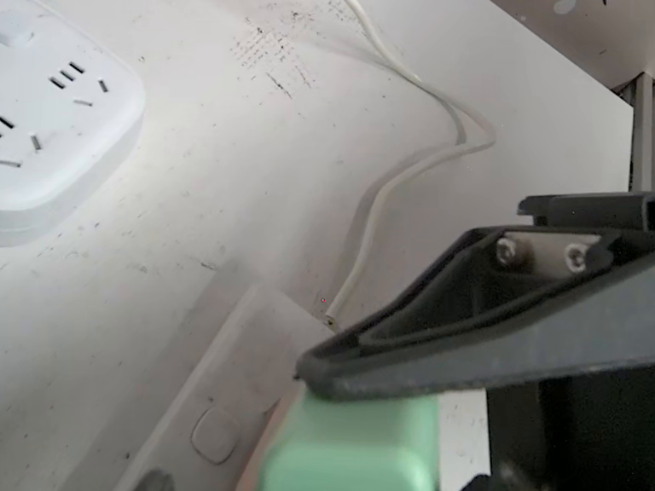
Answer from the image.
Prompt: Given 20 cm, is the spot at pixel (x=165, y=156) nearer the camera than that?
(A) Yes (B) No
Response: B

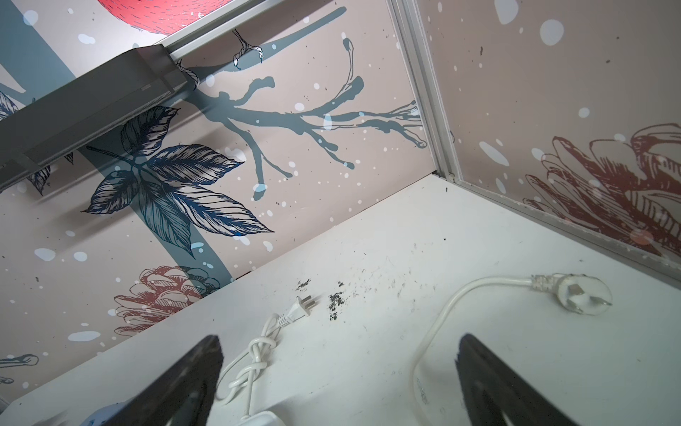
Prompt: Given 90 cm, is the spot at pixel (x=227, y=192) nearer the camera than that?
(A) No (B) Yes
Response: B

